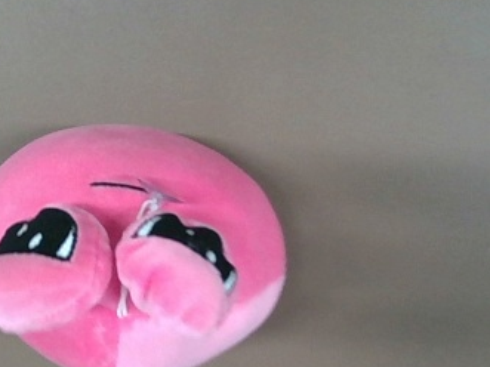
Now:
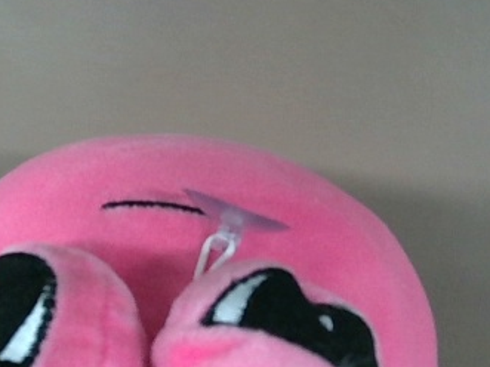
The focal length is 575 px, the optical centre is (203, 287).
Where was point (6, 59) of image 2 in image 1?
out of view
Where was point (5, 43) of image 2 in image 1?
out of view
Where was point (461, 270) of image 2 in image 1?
[334, 193]
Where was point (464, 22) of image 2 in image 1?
out of view
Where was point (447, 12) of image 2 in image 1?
out of view
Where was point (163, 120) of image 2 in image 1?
[72, 51]
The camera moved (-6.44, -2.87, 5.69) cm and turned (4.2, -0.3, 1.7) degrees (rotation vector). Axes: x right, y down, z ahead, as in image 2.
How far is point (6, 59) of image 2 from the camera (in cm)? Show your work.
Same point in image 1: out of view, so can't triangulate
Depth ≈ 31.2 cm
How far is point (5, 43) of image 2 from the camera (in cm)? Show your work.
Same point in image 1: out of view, so can't triangulate
Depth ≈ 31.0 cm
